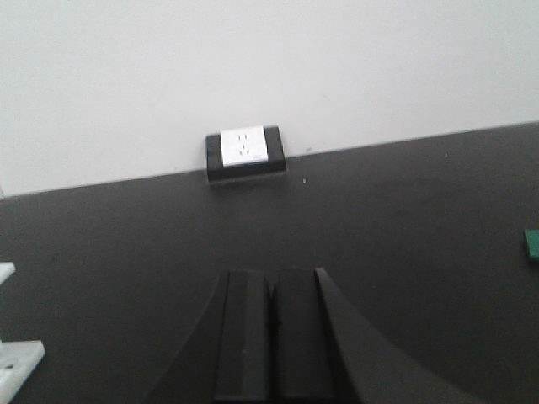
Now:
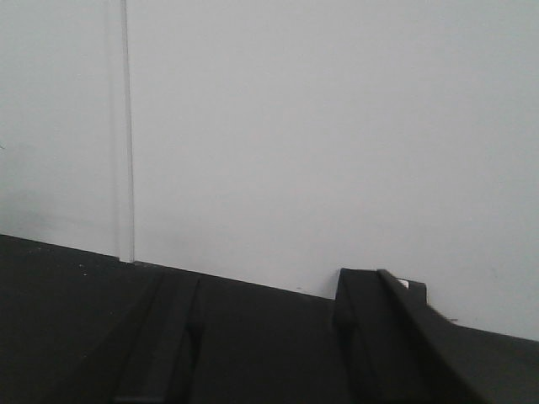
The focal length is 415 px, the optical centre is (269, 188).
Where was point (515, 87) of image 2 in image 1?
out of view
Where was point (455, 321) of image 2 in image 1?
[310, 151]
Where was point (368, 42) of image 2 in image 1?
out of view
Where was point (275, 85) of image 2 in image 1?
out of view
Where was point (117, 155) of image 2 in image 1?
out of view
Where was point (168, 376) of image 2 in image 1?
on the gripper
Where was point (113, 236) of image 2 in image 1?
out of view
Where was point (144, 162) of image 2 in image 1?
out of view
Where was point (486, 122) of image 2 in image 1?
out of view
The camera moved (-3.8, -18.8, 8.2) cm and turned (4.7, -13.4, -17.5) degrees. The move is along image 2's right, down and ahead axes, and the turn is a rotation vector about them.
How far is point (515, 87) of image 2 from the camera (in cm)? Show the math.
In image 1: out of view, so can't triangulate
Estimated depth ~ 61.6 cm
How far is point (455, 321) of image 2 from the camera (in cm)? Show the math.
In image 1: (310, 151)
Lens distortion: small
Without the rotation = (310, 151) rotated by (-4.7, 13.4, 17.5) degrees = (415, 214)
Parallax in y = 214 - 321 = -107 px
Pixels from centre = 214 - 188 = 26 px
Depth = (focal length * move down - pixels from centre * move ahead) / parallax = (415 * (-18.8) - 26 * 8.2) / (-107) = (-7802 - 213.2) / (-107) = -8015.2 / (-107) = 74.9 cm
